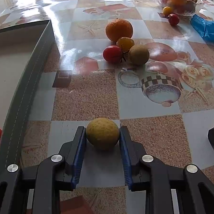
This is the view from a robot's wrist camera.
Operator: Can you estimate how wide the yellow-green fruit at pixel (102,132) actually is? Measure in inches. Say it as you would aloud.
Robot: One inch.
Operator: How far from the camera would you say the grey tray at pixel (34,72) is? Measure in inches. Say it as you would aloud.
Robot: Six inches.
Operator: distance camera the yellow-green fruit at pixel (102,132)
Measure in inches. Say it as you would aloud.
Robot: Four inches.
